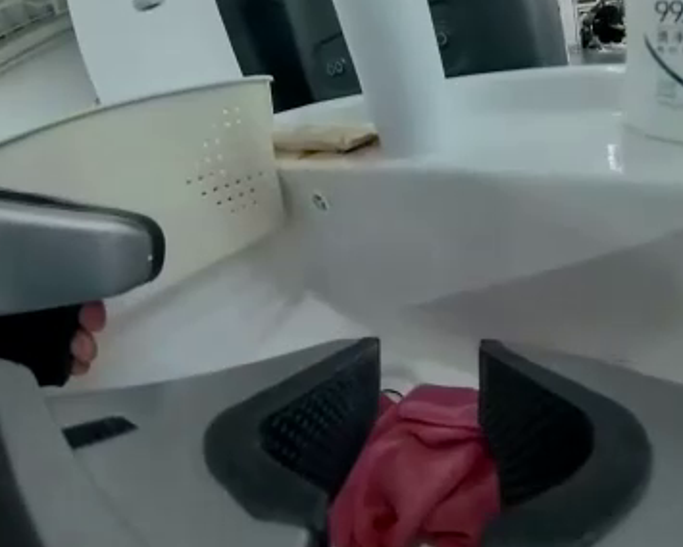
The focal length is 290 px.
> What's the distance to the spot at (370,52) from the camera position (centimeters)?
approximately 13.4 cm
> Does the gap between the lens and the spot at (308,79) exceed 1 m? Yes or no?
no
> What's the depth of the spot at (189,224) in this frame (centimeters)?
approximately 22.4 cm
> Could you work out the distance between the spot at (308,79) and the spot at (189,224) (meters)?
approximately 0.541 m
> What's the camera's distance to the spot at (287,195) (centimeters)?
approximately 27.9 cm
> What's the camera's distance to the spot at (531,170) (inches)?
approximately 4.2 in
